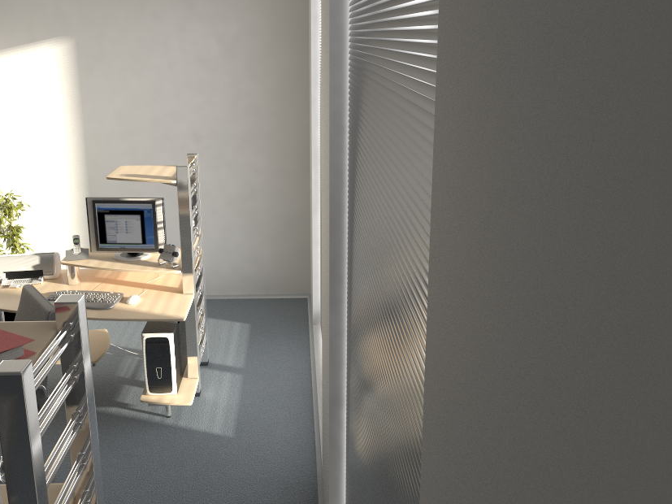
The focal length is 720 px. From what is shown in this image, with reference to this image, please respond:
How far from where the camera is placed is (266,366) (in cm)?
527

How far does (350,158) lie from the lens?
2.52 metres

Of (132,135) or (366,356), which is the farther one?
(132,135)

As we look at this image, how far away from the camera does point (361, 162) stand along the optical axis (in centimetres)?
212

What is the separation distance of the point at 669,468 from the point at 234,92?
6.08 meters

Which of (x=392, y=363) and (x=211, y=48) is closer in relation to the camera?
(x=392, y=363)

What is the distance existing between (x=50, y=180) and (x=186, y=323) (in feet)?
7.96

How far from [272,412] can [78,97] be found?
3.25m

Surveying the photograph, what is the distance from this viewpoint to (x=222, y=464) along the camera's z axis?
161 inches

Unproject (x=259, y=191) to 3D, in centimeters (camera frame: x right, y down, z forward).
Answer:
(-68, -54, 634)

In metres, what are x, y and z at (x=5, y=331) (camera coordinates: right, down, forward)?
(-0.96, 0.23, 2.06)

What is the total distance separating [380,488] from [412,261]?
0.76 meters

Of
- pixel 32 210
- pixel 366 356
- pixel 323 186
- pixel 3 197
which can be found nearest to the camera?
pixel 366 356

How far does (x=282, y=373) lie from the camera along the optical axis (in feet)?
16.9

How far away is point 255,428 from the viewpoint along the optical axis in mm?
4448

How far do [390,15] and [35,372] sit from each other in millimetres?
1268

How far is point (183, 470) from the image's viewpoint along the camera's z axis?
4.02 meters

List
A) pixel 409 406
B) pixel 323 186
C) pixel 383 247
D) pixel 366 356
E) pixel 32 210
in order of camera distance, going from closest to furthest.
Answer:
pixel 409 406, pixel 383 247, pixel 366 356, pixel 323 186, pixel 32 210

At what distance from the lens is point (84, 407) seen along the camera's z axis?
2.25 meters

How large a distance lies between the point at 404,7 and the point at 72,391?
5.25ft

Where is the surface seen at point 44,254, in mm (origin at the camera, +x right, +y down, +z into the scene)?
(-2007, 20, 4889)

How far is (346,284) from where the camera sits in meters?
2.82
